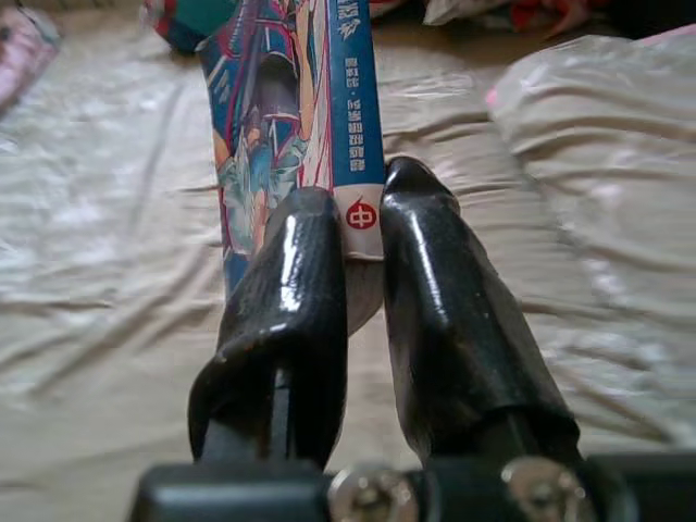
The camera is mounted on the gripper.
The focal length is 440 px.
dist the spot at 399,110 to the spot at 669,360 (cm) ... 55.2
camera depth of the spot at 589,280 (cm) ... 46.3
camera range gap the spot at 486,82 over the spot at 411,207 (cm) ... 71.8
camera-nearest of the spot at 399,110 and the spot at 669,360 ... spot at 669,360
deeper object, the spot at 39,144 vs the spot at 253,269 ... spot at 39,144
distance the spot at 486,82 to the spot at 411,207 (cm) ... 82.2
